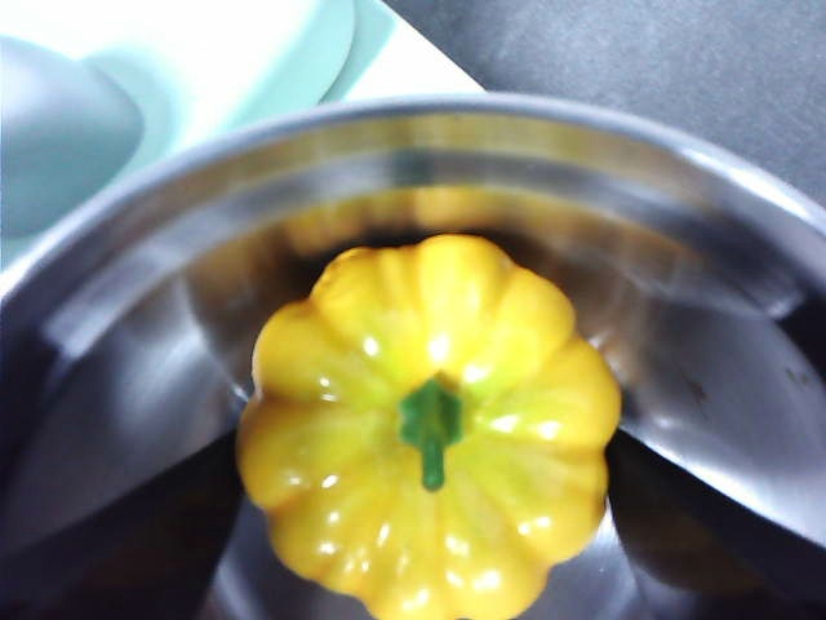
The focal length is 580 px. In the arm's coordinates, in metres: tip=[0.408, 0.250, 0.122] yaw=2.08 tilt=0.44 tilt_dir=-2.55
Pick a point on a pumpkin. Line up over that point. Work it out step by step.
Pumpkin: pixel (429, 424)
Spot straight below the gripper: (427, 448)
Error right in the image: about 0.000 m
Error up in the image: about 0.009 m
Image right, in the arm's axes = (cos(yaw), sin(yaw)) = (cos(2.08), sin(2.08)) = (-0.487, 0.873)
Image up, in the arm's axes = (-sin(yaw), cos(yaw)) = (-0.873, -0.487)
Move = error right * image right + error up * image up = 0.000 * (-0.487, 0.873) + 0.009 * (-0.873, -0.487) = (-0.008, -0.004) m
Goal = tip + move = (0.408, 0.250) + (-0.008, -0.004) = (0.400, 0.246) m
Distance to move = sqrt((-0.008)^2 + (-0.004)^2) = 0.009 m
Lined up before moving (within 0.02 m)? 0.009 < 0.02, so yes
